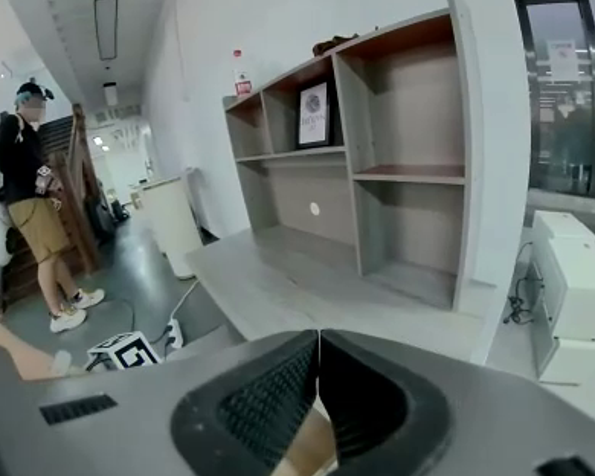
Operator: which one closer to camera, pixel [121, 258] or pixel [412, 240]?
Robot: pixel [412, 240]
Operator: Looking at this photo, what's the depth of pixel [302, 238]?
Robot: 91.5 cm
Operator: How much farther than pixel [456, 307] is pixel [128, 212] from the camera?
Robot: 319.4 cm
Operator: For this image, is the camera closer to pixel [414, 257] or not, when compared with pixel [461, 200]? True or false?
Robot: false
